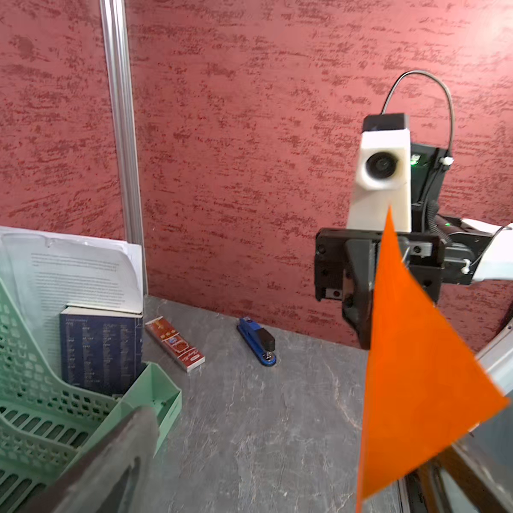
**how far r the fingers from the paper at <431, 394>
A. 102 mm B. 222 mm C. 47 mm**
C

